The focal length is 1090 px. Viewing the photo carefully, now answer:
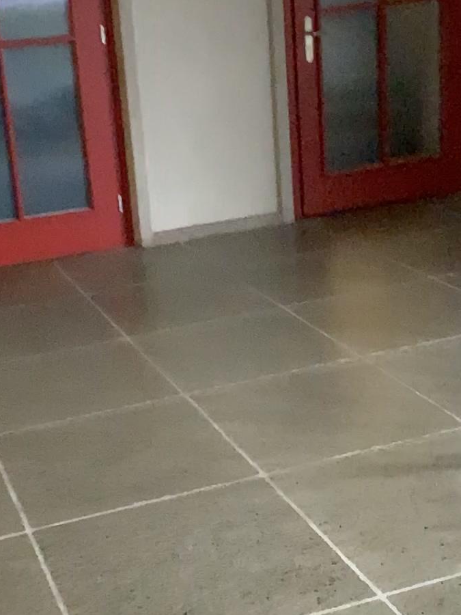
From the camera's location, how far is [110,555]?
2.77 meters

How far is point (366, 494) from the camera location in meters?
3.00

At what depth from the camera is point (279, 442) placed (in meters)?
3.34

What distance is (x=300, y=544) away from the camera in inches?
109

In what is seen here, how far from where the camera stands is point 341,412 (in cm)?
352

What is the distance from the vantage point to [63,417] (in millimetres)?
3609

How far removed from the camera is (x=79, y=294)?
4.88 m

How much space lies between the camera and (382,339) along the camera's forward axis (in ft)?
13.5
